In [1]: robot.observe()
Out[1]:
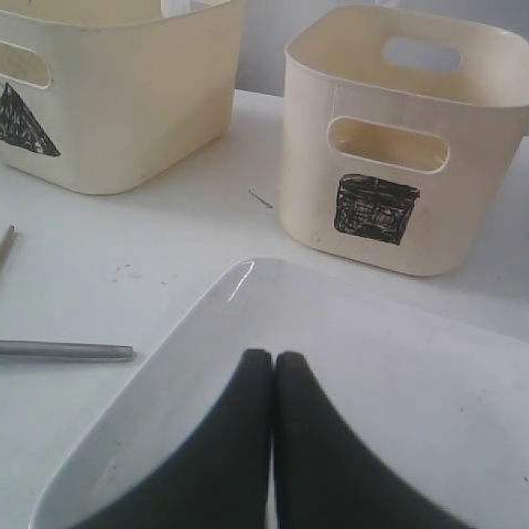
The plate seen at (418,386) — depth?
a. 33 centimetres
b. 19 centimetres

a

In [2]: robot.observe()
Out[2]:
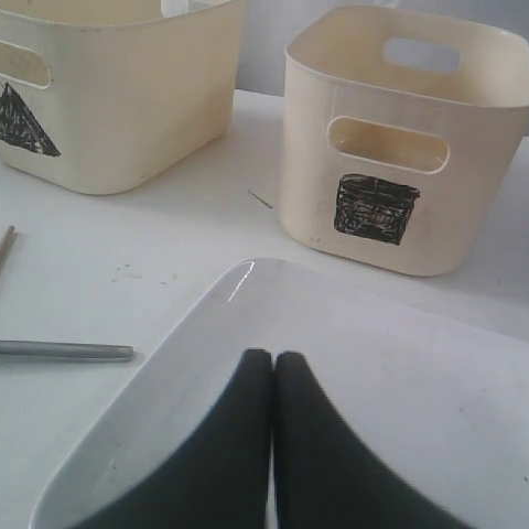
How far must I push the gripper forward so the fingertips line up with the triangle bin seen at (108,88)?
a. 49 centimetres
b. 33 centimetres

b

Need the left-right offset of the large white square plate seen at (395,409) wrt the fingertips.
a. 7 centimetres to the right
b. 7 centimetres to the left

a

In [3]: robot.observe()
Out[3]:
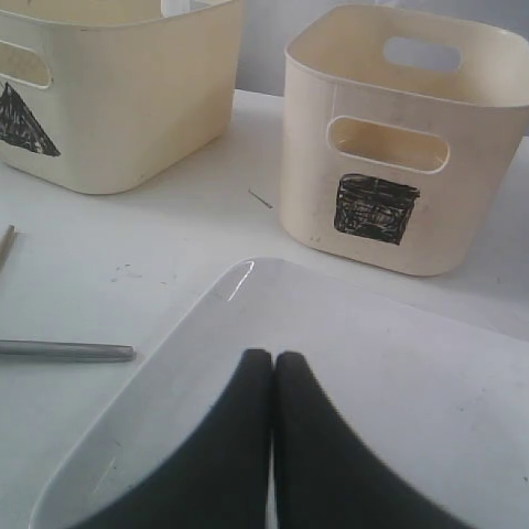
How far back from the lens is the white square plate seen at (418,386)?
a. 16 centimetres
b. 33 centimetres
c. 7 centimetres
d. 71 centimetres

b

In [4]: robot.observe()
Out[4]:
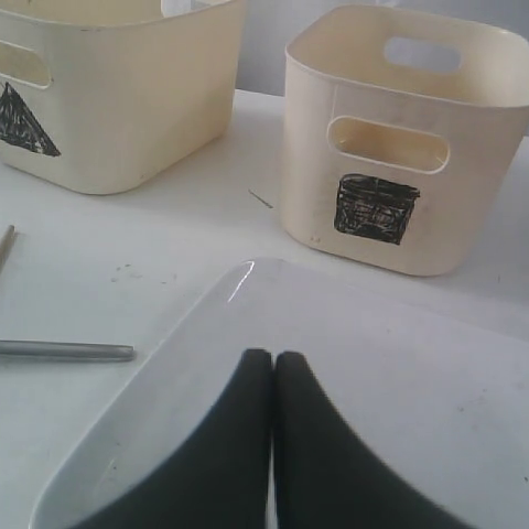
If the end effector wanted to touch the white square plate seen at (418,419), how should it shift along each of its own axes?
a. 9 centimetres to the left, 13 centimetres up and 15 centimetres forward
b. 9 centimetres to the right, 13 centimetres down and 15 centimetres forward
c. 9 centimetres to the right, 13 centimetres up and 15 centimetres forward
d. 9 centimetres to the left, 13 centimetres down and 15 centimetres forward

b

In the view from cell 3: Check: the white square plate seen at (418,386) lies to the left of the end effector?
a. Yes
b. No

b

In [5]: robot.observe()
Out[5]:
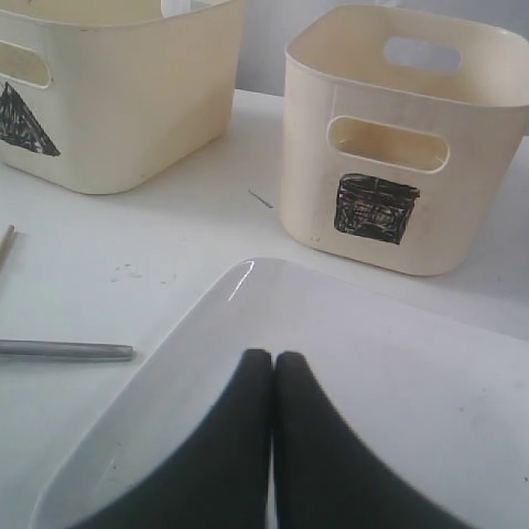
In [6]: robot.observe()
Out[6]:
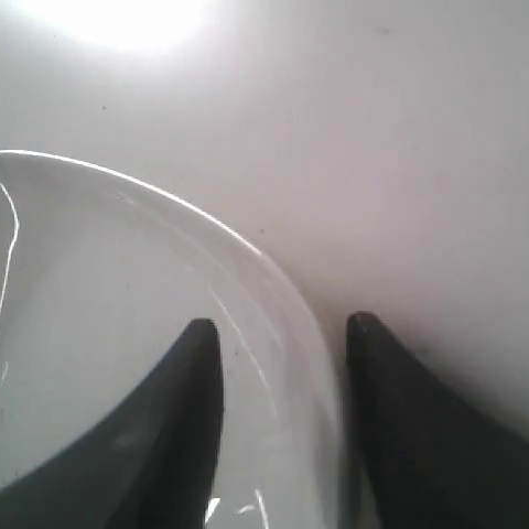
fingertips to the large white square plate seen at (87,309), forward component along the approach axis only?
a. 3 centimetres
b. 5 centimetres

b

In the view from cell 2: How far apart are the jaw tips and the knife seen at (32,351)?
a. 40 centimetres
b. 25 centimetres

b

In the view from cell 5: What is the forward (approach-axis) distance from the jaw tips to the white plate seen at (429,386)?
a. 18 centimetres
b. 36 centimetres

a

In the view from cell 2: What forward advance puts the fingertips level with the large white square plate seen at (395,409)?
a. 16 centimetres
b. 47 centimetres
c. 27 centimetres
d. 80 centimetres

a

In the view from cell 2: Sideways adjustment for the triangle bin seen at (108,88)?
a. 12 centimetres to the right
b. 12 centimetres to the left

b

